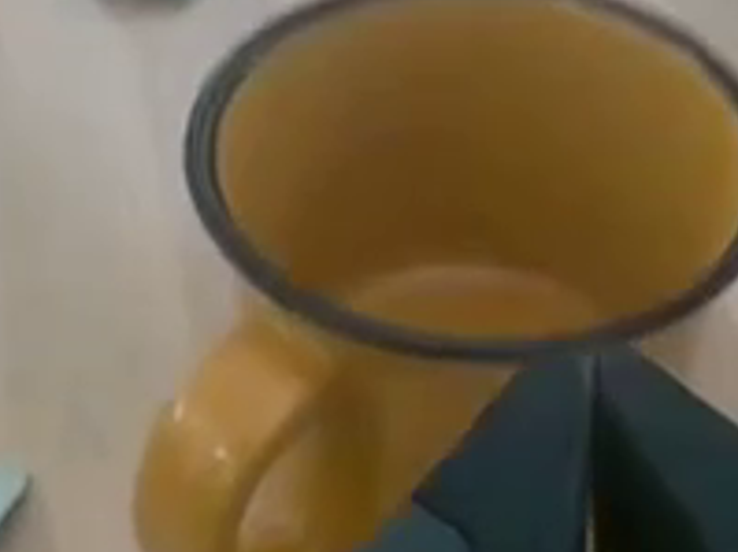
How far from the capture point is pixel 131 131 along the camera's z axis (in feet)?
1.244

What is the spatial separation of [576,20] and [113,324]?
0.147 m

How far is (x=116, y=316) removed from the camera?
0.326m

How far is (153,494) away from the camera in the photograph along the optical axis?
0.212 metres

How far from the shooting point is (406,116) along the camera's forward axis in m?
0.274

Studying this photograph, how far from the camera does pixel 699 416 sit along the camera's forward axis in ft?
0.290

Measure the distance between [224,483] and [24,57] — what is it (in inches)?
9.71

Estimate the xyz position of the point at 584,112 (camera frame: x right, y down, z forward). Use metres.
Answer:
(0.049, -0.037, 0.268)

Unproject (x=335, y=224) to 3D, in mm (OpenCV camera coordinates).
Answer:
(-7, -12, 277)

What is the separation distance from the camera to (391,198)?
0.932 feet

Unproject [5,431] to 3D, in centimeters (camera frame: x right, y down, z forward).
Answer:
(-8.7, 3.7, 30.1)

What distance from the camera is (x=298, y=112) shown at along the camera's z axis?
25.6 centimetres

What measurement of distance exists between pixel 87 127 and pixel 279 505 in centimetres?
19.2

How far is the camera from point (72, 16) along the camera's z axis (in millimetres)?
423

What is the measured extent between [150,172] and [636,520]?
0.296 metres

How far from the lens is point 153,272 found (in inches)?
13.31
